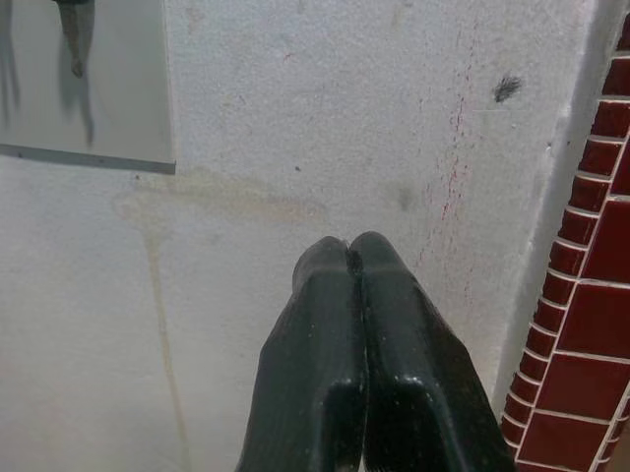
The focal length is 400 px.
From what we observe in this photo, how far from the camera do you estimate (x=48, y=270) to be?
1.307ft

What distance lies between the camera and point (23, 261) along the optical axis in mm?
402

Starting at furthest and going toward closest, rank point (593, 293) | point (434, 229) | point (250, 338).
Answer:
point (250, 338) → point (434, 229) → point (593, 293)

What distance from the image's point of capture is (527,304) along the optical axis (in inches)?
11.00

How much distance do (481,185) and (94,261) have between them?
348 mm

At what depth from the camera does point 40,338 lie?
443mm

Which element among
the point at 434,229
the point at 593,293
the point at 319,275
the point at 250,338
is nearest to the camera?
the point at 319,275

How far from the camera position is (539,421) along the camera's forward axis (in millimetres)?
284

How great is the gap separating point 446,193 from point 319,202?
9.1cm

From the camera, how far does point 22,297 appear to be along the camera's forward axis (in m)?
0.424

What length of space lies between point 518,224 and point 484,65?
107 mm

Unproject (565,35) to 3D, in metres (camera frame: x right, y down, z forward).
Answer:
(0.142, -0.111, 0.224)

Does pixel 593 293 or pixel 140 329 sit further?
pixel 140 329

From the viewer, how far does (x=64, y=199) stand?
0.357 m

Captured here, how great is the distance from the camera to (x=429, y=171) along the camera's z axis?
0.270 metres

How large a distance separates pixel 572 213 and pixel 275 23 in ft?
0.722

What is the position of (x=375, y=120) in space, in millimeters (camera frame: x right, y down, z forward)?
(40, -75, 267)

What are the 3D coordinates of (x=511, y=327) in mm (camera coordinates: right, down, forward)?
(146, 72, 295)

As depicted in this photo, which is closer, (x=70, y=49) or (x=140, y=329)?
(x=70, y=49)

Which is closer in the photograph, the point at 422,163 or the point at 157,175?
the point at 422,163

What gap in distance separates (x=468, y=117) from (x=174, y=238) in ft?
0.822

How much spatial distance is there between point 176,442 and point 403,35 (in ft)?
1.542

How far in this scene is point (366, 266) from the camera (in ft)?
0.253
